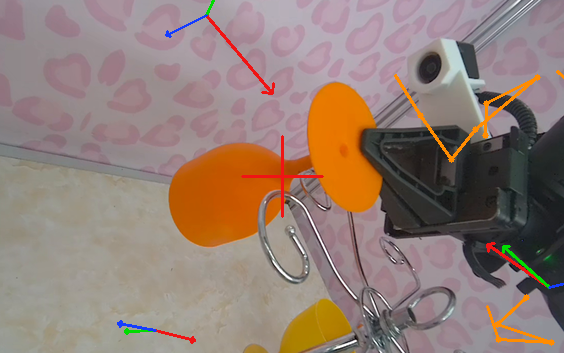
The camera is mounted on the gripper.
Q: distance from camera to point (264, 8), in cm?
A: Looks like 52.4 cm.
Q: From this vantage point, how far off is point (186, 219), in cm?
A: The camera is 29.0 cm from point (186, 219).
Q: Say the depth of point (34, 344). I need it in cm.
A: Close to 33.5 cm.
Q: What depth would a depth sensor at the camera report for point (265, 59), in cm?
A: The depth is 59.3 cm.
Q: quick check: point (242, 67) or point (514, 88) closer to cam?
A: Point (242, 67) is nearer.
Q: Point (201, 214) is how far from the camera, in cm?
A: It's about 28.1 cm away.
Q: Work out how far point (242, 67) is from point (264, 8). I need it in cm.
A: 9.1 cm
